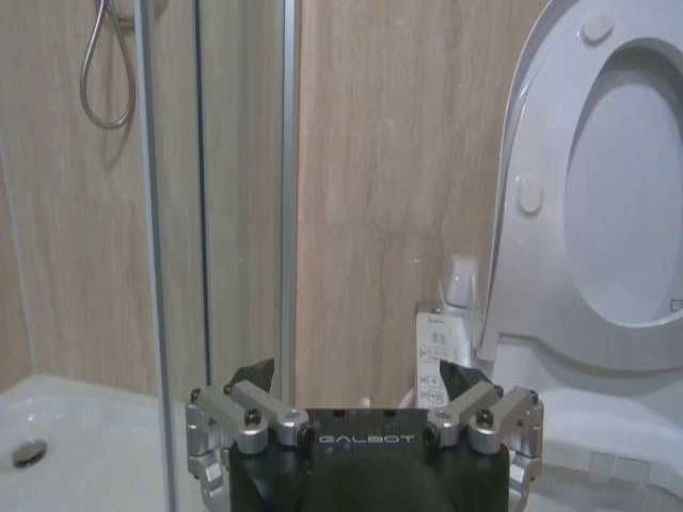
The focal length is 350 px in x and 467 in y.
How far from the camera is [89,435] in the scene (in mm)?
946

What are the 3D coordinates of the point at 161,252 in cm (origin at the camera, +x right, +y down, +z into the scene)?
(-24.8, -0.7, 46.8)

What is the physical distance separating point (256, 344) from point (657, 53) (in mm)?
881

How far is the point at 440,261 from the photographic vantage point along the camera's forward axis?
0.872 m

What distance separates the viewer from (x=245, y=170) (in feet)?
2.400

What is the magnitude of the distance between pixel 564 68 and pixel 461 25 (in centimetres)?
34.1

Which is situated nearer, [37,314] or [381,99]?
[381,99]

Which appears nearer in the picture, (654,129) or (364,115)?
(654,129)

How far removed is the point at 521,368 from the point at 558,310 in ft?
0.265

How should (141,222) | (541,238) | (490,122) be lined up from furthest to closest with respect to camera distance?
(141,222) → (490,122) → (541,238)

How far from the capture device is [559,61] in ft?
1.676

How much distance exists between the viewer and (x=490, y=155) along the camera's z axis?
809 mm

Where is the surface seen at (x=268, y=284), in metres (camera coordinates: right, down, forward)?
(-0.204, 0.049, 0.918)

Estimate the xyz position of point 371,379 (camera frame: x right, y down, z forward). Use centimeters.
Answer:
(7.0, 24.3, 94.3)

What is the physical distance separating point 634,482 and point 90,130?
4.107ft

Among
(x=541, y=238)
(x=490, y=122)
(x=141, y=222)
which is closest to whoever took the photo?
(x=541, y=238)

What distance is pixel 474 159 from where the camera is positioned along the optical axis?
0.826m

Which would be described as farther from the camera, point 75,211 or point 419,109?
point 75,211

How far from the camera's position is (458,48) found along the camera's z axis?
0.795 metres

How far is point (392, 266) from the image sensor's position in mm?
887

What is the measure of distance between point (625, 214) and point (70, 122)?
4.092 ft

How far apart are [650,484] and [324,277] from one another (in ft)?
2.198

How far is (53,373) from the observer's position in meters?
1.058
